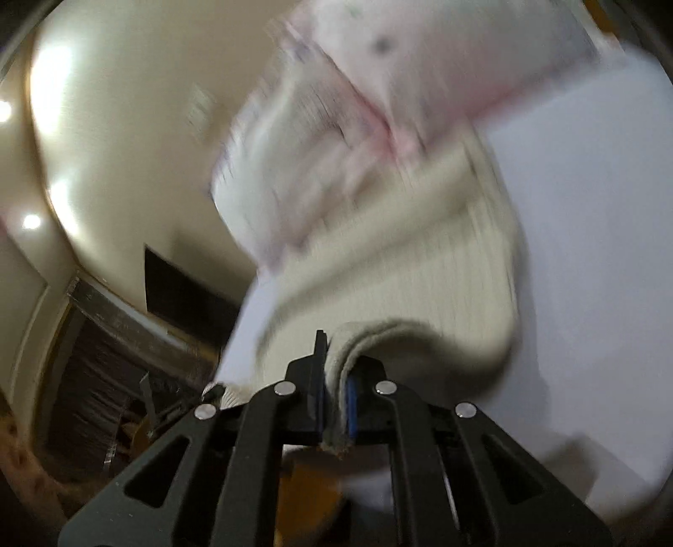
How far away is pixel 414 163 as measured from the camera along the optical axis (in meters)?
0.403

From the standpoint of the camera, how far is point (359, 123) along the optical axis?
1.400ft

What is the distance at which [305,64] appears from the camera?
0.420 m

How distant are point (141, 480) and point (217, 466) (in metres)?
0.019

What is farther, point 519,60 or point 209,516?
point 519,60

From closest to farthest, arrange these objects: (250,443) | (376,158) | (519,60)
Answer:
(250,443)
(519,60)
(376,158)

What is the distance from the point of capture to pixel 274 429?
0.064m

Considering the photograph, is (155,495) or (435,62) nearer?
(155,495)

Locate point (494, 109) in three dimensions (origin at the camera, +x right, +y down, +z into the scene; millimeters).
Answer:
(193, -232, 299)

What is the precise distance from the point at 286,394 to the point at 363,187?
0.438m

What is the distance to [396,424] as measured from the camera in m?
0.066

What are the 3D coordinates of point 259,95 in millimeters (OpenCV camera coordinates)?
(-168, -396, 504)

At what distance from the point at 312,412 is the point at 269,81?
60.9 centimetres

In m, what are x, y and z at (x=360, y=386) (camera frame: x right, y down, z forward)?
(0.005, 0.027, 0.084)

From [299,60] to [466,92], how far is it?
31.0cm

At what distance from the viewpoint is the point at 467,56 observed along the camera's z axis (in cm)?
25.9

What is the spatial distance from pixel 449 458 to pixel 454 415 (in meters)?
0.011

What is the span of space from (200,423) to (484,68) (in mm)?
416

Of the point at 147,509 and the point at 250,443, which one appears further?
the point at 250,443

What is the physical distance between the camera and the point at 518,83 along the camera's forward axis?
0.258 meters

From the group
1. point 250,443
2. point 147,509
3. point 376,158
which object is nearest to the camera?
point 147,509

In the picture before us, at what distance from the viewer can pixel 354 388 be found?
0.083 metres

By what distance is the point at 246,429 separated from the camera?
6.2 centimetres
